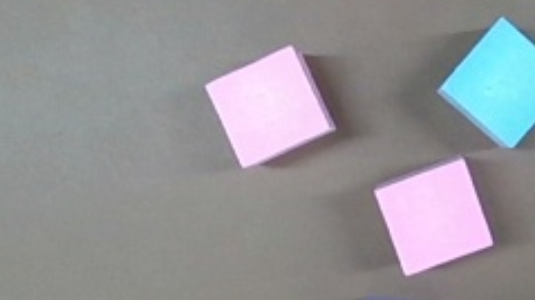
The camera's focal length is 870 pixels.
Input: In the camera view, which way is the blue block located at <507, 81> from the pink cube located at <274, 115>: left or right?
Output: right
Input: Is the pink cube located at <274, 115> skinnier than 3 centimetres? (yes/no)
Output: No
